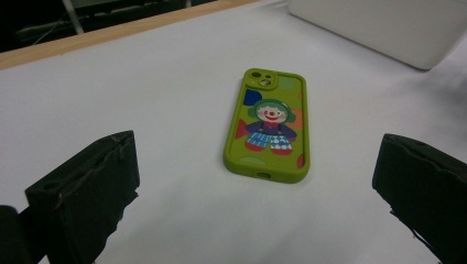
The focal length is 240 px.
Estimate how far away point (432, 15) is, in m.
0.29
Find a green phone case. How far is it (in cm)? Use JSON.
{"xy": [267, 150], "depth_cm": 21.4}
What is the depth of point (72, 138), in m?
0.23
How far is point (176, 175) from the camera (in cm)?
20.5
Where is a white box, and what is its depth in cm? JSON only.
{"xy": [414, 30], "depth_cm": 31.5}
